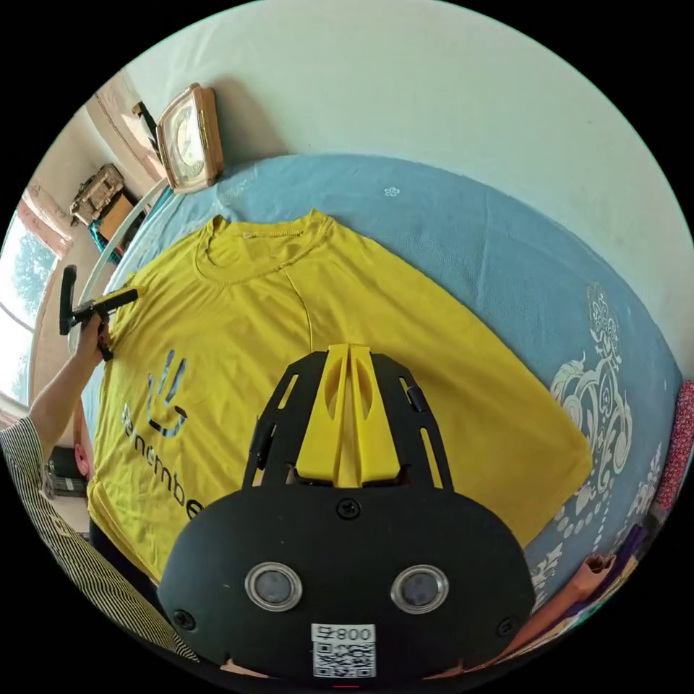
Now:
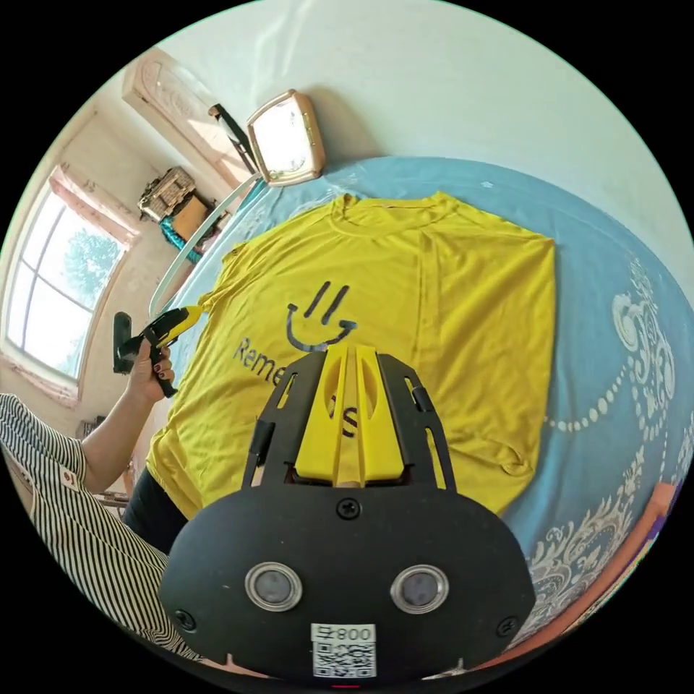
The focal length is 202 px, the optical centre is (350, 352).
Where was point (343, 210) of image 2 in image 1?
[210, 239]
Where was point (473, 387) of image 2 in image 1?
hidden
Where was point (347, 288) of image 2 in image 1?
[187, 366]
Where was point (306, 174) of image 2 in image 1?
[202, 181]
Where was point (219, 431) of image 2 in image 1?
[127, 494]
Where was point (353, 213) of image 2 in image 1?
[216, 245]
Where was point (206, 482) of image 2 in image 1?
[132, 535]
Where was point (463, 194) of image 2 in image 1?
[350, 210]
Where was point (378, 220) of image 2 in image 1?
[235, 257]
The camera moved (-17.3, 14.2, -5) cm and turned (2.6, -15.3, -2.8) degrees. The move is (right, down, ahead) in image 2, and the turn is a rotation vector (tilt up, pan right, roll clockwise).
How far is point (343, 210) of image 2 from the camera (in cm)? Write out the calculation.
Same point in image 1: (210, 239)
Lens distortion: too large to triangulate
Depth: about 46.8 cm
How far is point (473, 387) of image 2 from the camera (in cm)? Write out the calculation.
Same point in image 1: hidden, so can't triangulate
Depth: about 22.7 cm
